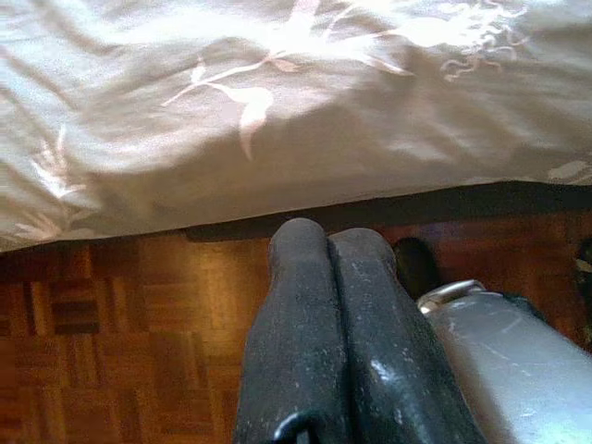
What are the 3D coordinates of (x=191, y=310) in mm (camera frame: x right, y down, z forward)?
(-229, 189, 808)

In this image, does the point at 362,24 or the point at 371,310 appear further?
the point at 362,24

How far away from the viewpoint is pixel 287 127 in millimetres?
273

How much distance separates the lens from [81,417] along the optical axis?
886 millimetres

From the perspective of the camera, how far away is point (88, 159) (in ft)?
1.051

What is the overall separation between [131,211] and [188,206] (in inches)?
2.21

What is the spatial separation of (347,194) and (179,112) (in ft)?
0.511

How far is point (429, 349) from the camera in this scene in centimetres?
5.8

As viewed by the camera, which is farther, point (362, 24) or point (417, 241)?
point (417, 241)

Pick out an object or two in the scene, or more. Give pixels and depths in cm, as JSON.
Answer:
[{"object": "wooden floor", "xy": [121, 351], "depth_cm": 85.5}]

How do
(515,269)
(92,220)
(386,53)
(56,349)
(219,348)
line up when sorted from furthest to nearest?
(56,349)
(219,348)
(515,269)
(92,220)
(386,53)

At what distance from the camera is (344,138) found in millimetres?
276

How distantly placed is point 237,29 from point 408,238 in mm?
501

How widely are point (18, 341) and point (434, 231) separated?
3.278 feet

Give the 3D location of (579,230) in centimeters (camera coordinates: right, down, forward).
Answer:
(47.3, 1.3, 61.9)

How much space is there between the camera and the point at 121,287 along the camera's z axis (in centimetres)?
84.8

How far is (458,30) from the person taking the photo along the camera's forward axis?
0.237 metres

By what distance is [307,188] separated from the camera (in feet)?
1.066
